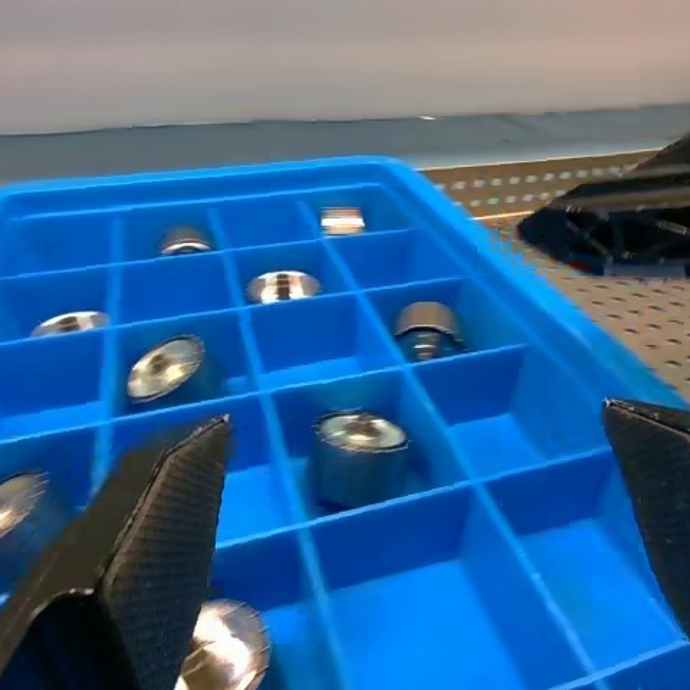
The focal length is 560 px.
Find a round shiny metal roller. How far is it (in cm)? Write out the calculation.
Location: (278, 286)
Edges: (247, 290), (318, 282)
Apparent span = sqrt((318 - 247)^2 + (290 - 282)^2) = 71 px
Physical span ≈ 3.5 cm
Depth = focal length * physical span / apparent span = 560 * 3.5 / 71 = 27.6 cm
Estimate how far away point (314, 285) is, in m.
0.271
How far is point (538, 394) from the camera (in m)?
0.214
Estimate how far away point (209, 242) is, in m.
0.292
